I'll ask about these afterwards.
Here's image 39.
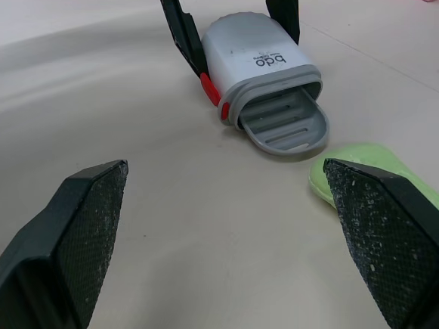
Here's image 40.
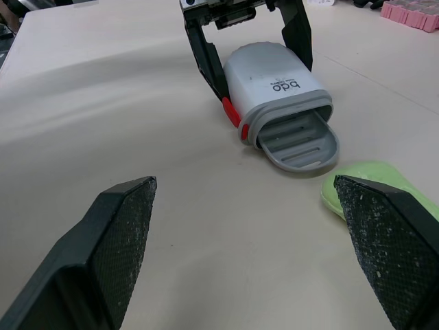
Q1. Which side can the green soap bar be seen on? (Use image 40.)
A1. Right.

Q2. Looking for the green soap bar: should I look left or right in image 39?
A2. Right.

